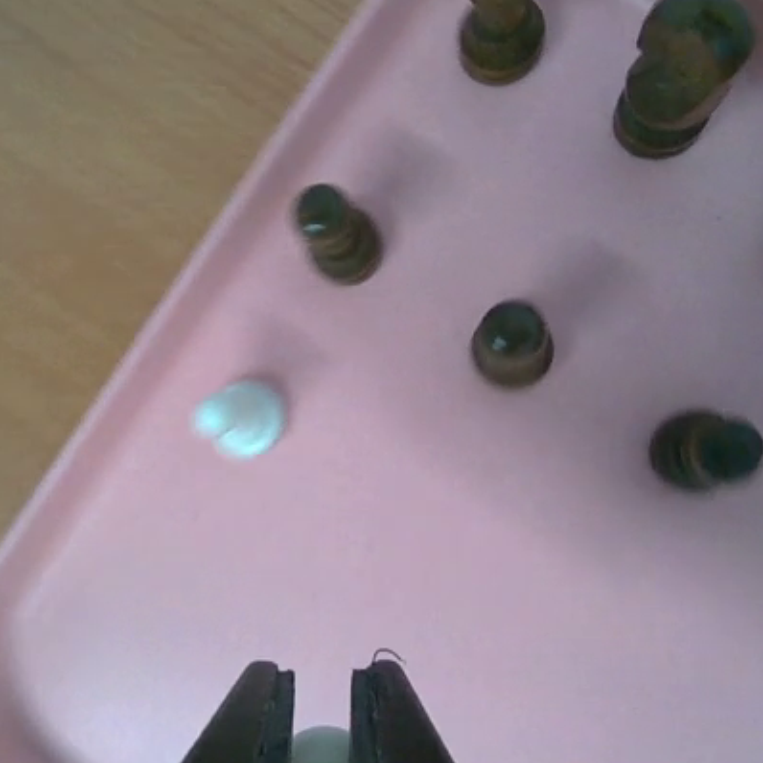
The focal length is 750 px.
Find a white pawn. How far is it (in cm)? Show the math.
Position in the image: (244, 418)
Opposite edges: (215, 446), (274, 388)
Span in pixels = √((274 - 215)² + (446 - 388)²) = 83 px
True span ≈ 1.8 cm
Depth = focal length · true span / span in pixels = 750 · 1.8 / 83 = 16.3 cm
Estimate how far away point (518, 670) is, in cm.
15.0
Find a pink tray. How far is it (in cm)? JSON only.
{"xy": [698, 731], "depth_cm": 14.2}
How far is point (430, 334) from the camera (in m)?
0.156
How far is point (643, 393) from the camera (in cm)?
14.6
